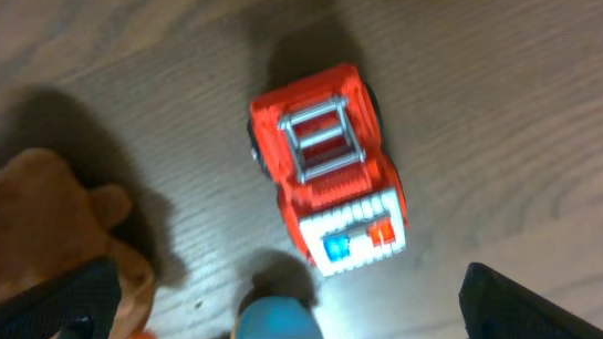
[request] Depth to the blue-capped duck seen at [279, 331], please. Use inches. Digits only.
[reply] 7.7
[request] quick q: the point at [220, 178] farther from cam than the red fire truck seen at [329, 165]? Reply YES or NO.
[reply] YES
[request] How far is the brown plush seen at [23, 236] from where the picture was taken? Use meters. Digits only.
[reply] 0.148
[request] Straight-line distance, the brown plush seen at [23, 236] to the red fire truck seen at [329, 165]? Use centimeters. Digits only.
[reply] 13.4
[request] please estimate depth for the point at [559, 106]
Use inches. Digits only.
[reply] 8.0
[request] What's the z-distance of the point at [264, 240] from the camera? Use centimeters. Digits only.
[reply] 21.6
